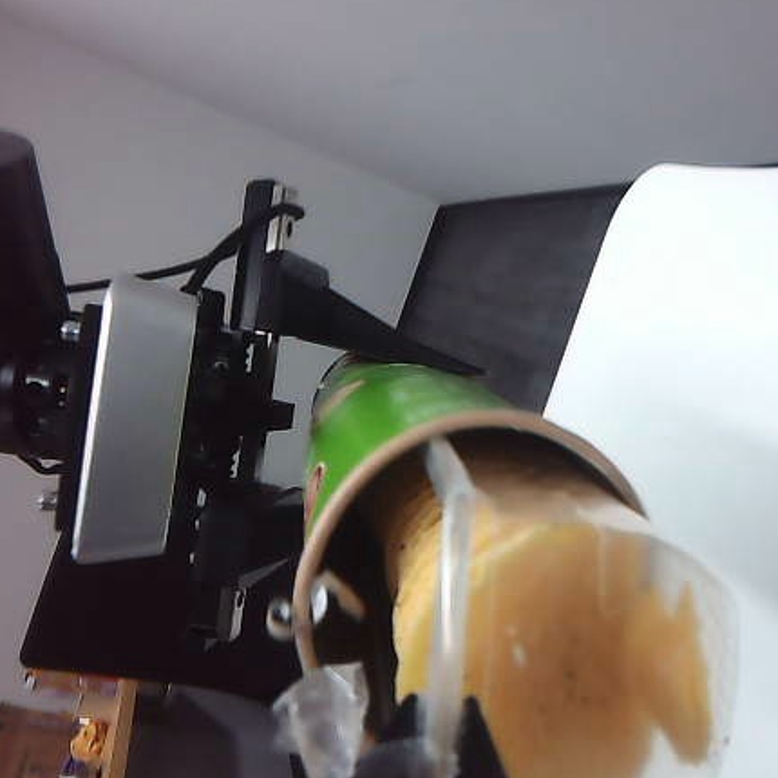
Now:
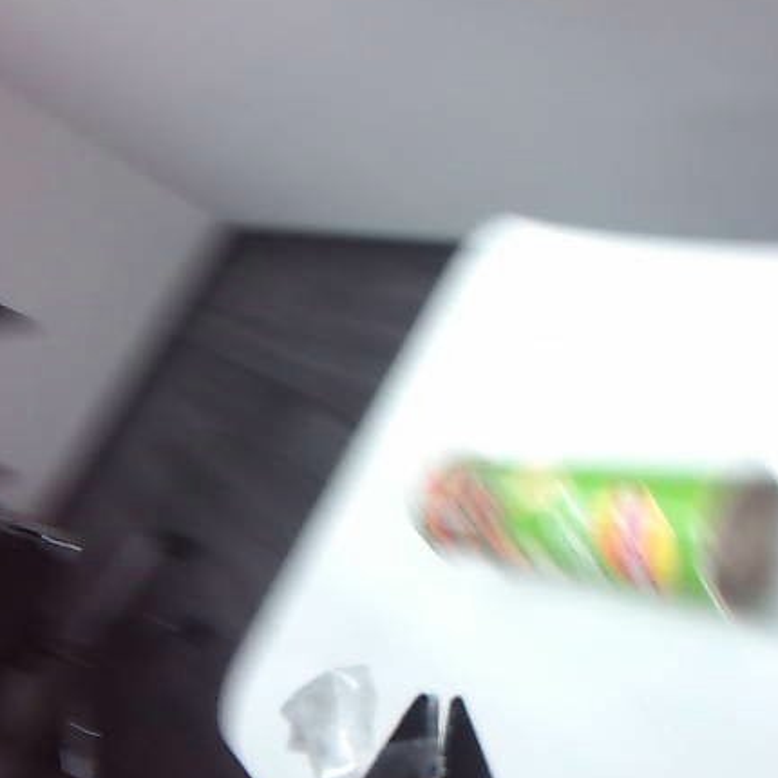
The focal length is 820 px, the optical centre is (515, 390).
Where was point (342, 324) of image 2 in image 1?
[547, 281]
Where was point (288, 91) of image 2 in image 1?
[451, 58]
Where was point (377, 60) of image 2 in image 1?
[523, 5]
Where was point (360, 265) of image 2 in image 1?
[558, 217]
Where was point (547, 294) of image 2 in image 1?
[689, 240]
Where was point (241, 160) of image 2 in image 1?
[428, 136]
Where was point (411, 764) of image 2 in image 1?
on the gripper
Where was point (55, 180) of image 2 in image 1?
hidden
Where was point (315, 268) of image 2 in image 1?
[517, 228]
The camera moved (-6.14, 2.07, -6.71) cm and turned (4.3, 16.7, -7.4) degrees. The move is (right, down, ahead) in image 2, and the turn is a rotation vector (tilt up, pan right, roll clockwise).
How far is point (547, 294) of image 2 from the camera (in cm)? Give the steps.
Same point in image 1: (689, 240)
Lens distortion: small
With the camera's turn undone = (689, 240) rotated by (-4.3, -16.7, 7.4) degrees = (461, 313)
Parallax in x = 461 - 547 = -86 px
Pixels from centre = 461 - 515 = -54 px
Depth = (focal length * move right - pixels from centre * move ahead) / parallax = (820 * (-6.14) - (-54) * (-6.71)) / (-86) = (-5034.8 - 362.34) / (-86) = -5397.14 / (-86) = 62.8 cm
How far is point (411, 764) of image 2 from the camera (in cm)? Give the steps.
Same point in image 1: it moves with the camera, so can't triangulate
Estimated depth: about 8.3 cm
